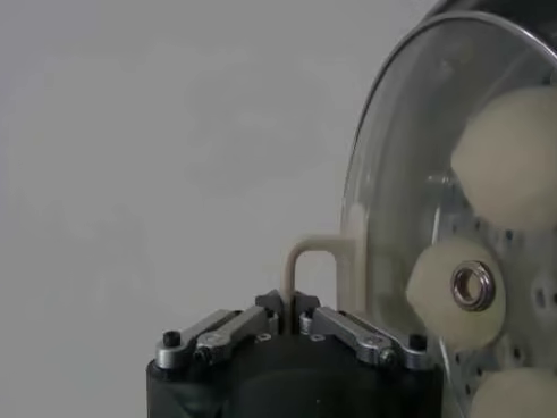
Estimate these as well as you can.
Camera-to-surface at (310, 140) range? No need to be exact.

543 mm.

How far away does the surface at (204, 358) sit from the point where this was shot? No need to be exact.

149 mm.

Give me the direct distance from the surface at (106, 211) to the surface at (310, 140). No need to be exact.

303 mm.

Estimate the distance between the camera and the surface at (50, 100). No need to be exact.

505 mm.

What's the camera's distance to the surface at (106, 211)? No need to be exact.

501 mm.

